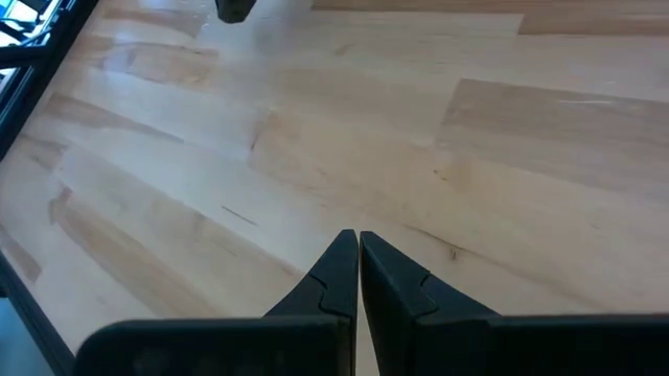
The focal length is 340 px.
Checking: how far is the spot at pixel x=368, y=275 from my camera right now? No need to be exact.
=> The distance from the camera to the spot at pixel x=368, y=275 is 0.09 metres.
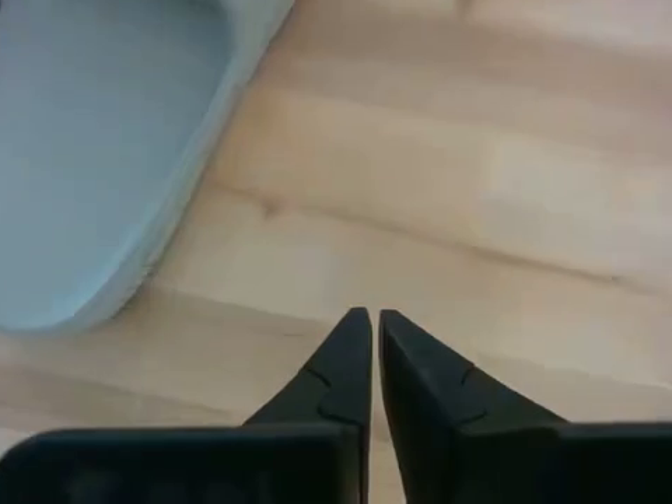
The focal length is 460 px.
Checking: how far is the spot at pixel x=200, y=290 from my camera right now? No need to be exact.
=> The distance from the camera to the spot at pixel x=200, y=290 is 0.19 metres.
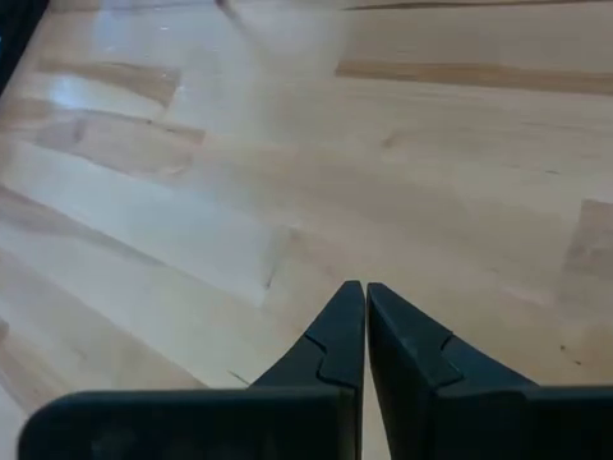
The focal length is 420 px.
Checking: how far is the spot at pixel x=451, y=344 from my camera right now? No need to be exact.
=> The distance from the camera to the spot at pixel x=451, y=344 is 0.07 metres.
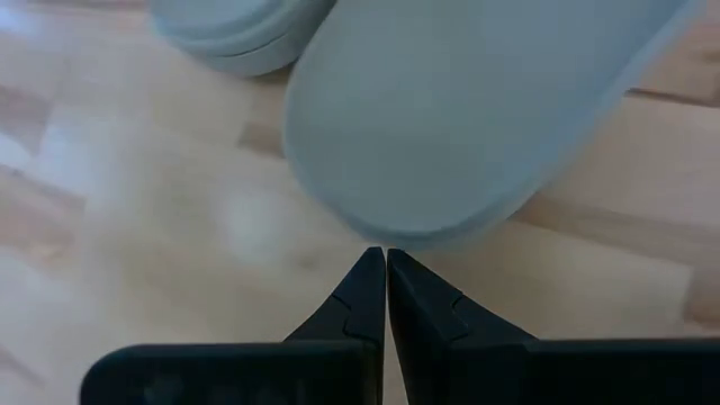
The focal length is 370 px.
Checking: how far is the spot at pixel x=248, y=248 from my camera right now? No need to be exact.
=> The distance from the camera to the spot at pixel x=248, y=248 is 0.14 metres.
